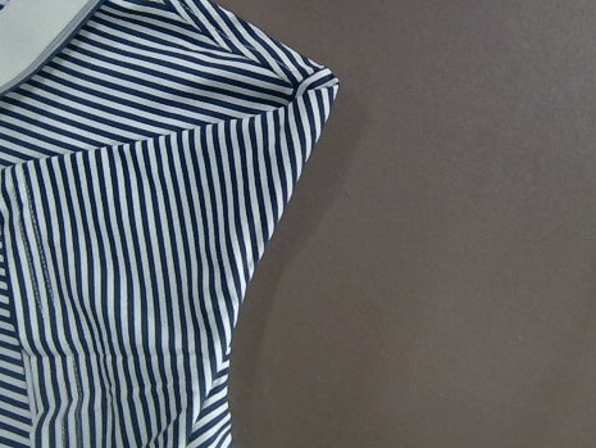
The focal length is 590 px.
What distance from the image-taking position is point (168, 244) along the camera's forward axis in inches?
11.69

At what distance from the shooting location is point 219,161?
294 mm

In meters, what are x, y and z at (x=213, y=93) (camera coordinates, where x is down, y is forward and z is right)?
(-0.066, 0.301, -0.043)

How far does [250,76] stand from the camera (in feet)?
0.97

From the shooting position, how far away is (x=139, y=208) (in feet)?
0.99

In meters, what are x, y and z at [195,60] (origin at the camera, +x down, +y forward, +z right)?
(-0.083, 0.303, -0.052)

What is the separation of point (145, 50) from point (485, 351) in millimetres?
227

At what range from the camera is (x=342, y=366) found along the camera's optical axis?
0.29m

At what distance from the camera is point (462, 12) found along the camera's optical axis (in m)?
0.29

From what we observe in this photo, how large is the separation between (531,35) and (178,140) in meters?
0.18

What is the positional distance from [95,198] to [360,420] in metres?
0.17

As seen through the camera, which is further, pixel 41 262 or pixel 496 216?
pixel 41 262

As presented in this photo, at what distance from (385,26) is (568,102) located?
9.8 cm

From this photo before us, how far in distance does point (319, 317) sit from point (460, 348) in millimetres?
69

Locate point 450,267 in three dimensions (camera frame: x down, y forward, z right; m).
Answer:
(0.021, 0.284, 0.074)

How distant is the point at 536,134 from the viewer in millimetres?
284

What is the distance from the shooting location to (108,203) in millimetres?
302

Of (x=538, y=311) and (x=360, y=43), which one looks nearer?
(x=538, y=311)

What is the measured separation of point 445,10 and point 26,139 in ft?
0.74

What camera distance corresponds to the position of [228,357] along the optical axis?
0.29 metres
